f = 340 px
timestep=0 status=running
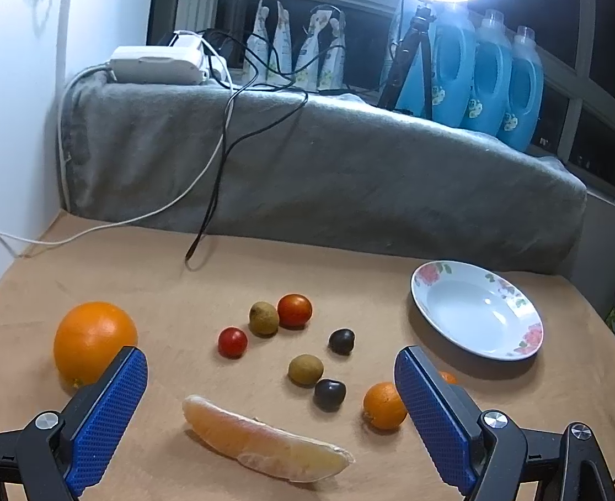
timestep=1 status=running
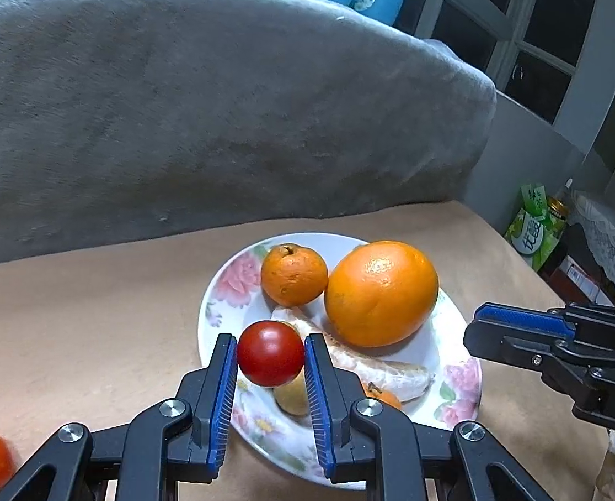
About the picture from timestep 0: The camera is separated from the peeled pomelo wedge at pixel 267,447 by 182 millimetres.
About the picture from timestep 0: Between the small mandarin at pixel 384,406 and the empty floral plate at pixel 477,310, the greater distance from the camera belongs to the empty floral plate.
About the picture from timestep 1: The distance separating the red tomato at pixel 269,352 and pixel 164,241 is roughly 171 millimetres.
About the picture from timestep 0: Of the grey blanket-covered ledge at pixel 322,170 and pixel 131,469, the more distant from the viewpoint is the grey blanket-covered ledge at pixel 322,170.
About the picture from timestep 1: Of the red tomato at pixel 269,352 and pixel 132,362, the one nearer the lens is the red tomato at pixel 269,352.
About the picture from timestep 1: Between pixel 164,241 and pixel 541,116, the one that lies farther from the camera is pixel 541,116.
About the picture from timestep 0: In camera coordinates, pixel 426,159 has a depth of 408 millimetres.
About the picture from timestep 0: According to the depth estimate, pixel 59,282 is 291 millimetres from the camera.
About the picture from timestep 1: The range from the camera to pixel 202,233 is 263 millimetres.
